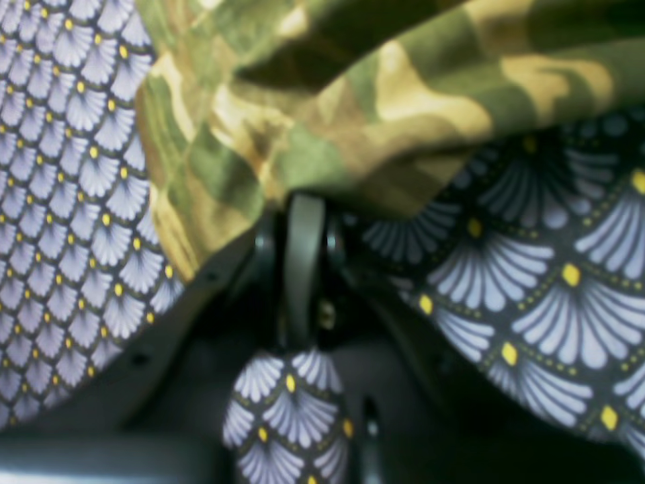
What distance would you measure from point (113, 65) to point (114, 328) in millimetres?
167

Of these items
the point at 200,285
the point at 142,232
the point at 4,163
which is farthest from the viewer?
the point at 4,163

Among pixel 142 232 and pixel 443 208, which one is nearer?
pixel 443 208

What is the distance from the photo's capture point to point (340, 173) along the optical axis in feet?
0.337

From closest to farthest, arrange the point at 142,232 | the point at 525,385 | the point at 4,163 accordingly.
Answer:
the point at 525,385 < the point at 142,232 < the point at 4,163

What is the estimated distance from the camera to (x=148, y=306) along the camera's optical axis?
0.666 ft

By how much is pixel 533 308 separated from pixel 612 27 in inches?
3.12

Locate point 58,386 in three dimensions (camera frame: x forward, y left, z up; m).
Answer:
(0.244, 0.190, -0.104)

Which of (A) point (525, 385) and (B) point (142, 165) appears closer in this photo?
(A) point (525, 385)

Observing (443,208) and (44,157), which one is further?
(44,157)

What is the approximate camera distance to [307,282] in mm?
95

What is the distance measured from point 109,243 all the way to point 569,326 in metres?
0.235

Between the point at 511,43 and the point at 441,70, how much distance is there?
0.018 meters

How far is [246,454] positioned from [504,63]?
7.41 inches

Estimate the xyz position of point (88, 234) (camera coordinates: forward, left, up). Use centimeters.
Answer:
(23.0, 15.7, 0.5)

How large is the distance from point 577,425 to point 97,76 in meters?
0.303

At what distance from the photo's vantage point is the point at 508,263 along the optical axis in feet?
0.409

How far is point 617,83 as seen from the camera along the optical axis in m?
0.096

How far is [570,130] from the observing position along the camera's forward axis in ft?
0.391

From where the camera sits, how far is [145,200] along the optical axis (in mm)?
207

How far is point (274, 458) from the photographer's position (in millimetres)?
168

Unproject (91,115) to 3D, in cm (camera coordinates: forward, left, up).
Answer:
(23.4, 15.6, 8.5)

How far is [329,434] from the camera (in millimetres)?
157
